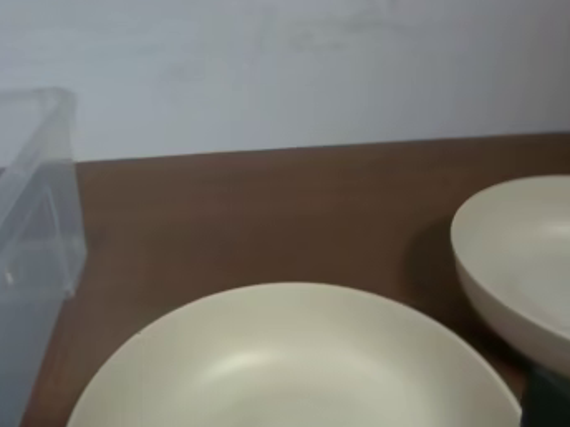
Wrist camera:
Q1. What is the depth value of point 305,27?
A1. 56.3 cm

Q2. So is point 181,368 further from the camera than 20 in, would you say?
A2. no

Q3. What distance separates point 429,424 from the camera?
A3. 29.3 cm

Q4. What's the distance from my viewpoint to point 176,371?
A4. 30.1 cm

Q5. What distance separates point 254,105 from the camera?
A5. 60.5 cm

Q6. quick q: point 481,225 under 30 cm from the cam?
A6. no

